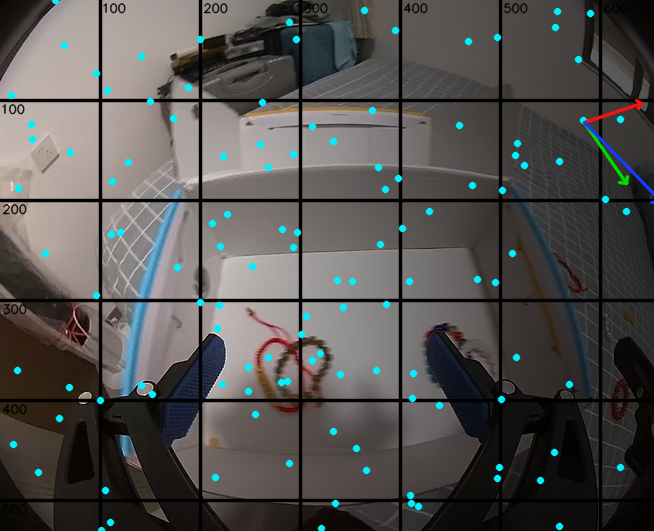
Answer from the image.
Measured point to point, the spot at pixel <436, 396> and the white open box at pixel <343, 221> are 20 cm apart.
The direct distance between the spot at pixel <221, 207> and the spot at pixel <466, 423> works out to 25 cm.
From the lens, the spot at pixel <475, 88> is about 69 cm away.
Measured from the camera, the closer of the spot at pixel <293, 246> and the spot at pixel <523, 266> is the spot at pixel <523, 266>.
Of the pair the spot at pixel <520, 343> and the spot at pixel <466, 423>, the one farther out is the spot at pixel <520, 343>.
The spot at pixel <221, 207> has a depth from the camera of 23 cm.
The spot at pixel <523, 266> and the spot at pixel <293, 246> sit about 25 cm from each other.
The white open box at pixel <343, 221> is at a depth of 25 cm.
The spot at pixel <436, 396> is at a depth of 21 cm.
